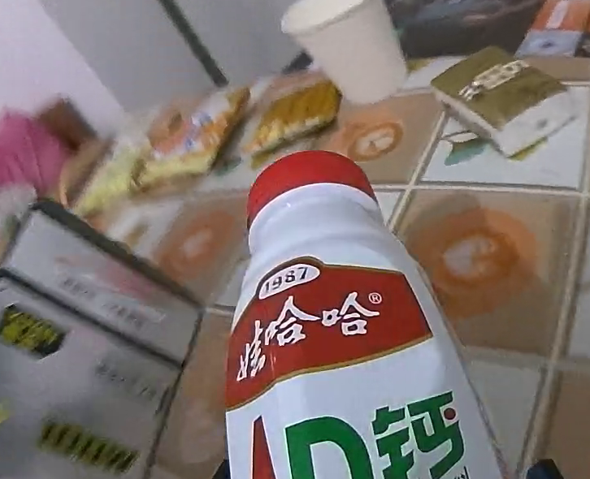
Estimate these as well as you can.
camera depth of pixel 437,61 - 37.7cm
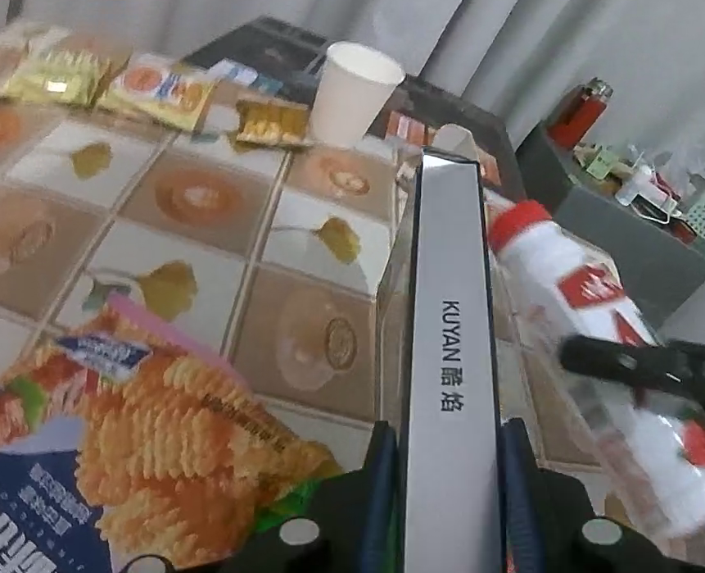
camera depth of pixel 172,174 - 35.1cm
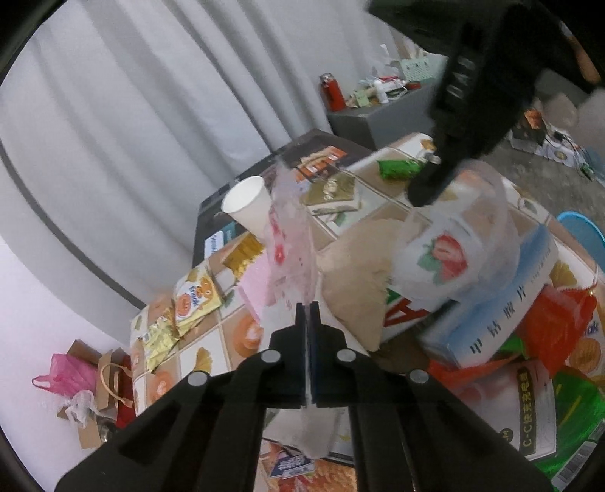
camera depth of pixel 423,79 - 78.7cm
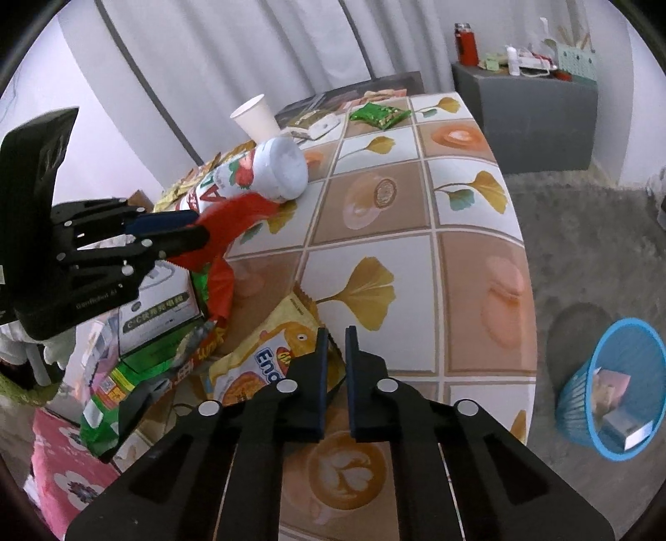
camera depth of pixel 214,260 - 17.6cm
